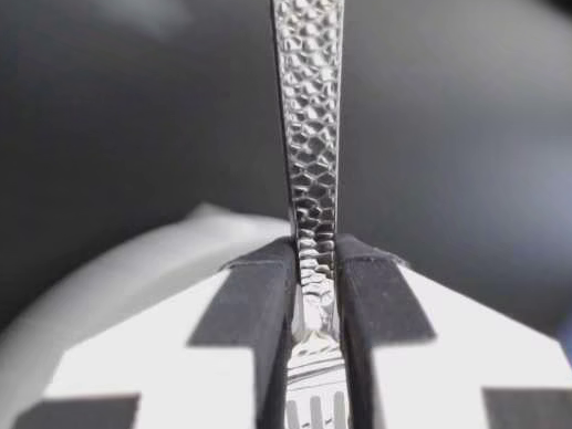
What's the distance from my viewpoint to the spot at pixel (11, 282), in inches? 9.6
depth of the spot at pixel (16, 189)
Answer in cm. 23.9
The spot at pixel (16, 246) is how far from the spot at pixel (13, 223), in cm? 0.8
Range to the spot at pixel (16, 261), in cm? 24.3
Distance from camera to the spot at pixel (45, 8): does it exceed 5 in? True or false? True.
